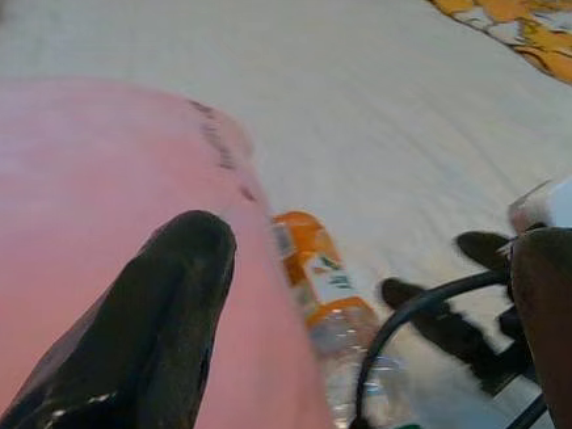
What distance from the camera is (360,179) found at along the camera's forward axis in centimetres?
49.4

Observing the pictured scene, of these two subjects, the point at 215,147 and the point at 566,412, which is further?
the point at 215,147

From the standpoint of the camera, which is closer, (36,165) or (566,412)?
(566,412)

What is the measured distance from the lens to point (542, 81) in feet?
2.52

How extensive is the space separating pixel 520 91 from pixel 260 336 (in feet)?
2.18

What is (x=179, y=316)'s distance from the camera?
74 mm

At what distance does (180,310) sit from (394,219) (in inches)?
15.22

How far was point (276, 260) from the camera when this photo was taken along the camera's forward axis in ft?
0.81

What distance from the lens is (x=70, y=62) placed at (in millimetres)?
643

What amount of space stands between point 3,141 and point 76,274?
0.09 m

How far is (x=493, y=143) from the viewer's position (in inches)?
23.25

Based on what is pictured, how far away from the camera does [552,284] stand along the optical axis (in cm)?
8.5

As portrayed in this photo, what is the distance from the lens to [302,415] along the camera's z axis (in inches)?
7.57

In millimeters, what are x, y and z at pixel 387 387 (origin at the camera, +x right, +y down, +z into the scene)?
(53, 90, 281)

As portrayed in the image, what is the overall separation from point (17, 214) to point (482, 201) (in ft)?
1.30

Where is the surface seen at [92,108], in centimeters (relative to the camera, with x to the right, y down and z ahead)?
(-10.0, -5.5, 28.6)

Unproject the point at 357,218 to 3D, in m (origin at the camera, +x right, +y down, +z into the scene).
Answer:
(0.060, 0.003, 0.443)

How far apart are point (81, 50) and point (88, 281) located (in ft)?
1.85

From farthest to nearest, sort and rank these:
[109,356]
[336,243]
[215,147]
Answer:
[336,243]
[215,147]
[109,356]

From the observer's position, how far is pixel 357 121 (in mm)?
593

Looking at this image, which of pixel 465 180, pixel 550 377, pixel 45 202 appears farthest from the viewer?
pixel 465 180

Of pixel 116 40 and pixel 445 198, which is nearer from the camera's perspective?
pixel 445 198
